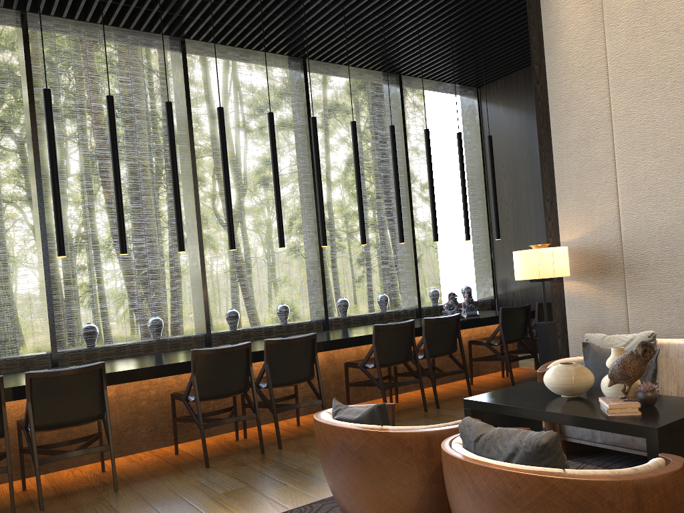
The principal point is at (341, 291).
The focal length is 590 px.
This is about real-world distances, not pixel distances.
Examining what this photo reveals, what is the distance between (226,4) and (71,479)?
445 centimetres

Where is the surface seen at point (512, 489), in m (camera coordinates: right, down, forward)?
(0.50, 0.58, 1.73)

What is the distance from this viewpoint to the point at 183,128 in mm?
6293

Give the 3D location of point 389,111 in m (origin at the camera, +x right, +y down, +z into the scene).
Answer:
(0.63, -2.41, 7.89)

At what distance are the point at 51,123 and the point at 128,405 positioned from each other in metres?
2.22

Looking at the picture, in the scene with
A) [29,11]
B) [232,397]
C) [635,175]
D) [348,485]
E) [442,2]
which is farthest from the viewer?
[442,2]

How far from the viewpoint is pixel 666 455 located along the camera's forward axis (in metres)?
1.89

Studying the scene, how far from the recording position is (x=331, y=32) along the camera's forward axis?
6432 millimetres

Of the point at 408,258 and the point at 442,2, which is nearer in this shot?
the point at 442,2

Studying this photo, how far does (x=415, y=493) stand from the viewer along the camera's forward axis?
2371 mm

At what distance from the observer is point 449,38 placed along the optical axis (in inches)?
270

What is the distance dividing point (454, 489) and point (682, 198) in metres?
2.73

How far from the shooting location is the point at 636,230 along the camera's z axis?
3.91 meters

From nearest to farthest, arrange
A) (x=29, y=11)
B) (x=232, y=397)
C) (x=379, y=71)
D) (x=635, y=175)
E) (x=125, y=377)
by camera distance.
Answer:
(x=635, y=175) → (x=125, y=377) → (x=232, y=397) → (x=29, y=11) → (x=379, y=71)

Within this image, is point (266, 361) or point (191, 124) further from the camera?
point (191, 124)

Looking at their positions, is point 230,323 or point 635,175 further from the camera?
point 230,323

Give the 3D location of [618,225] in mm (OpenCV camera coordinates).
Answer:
(1879, -448, 4012)

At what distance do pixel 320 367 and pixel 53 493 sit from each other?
8.34 feet

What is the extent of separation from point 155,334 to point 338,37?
386 cm

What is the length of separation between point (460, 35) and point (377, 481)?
19.4 feet

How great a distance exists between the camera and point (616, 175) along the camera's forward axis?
4.00 meters

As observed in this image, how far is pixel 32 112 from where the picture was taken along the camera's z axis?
5432mm

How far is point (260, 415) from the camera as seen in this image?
208 inches
